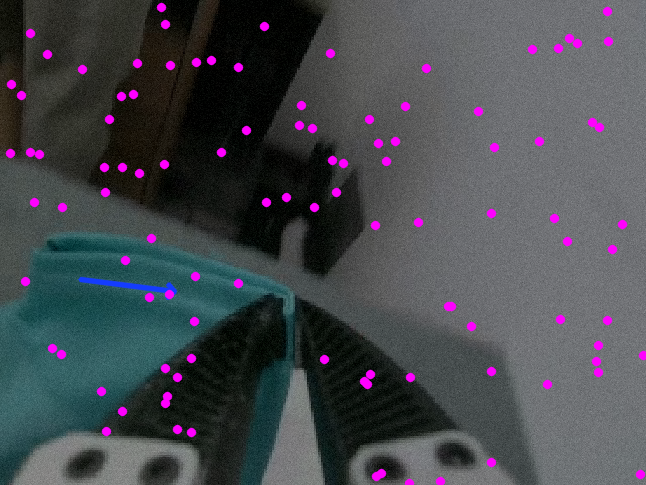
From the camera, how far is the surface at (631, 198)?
The image puts the surface at (631, 198) at a depth of 19.3 inches.
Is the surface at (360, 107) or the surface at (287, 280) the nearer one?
Of the surface at (360, 107) and the surface at (287, 280), the shallower in depth is the surface at (287, 280).
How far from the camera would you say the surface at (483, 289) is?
The surface at (483, 289) appears at a camera distance of 26.5 inches.
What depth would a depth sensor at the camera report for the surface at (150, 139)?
The distance from the camera to the surface at (150, 139) is 38.1 inches.
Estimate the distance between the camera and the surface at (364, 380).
The camera sees the surface at (364, 380) at a depth of 3.8 inches.
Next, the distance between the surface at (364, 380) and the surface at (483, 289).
The straight-line distance between the surface at (364, 380) and the surface at (483, 289) is 24.5 inches.
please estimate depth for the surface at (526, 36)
Relative to the camera, the surface at (526, 36) sits at a depth of 27.7 inches.
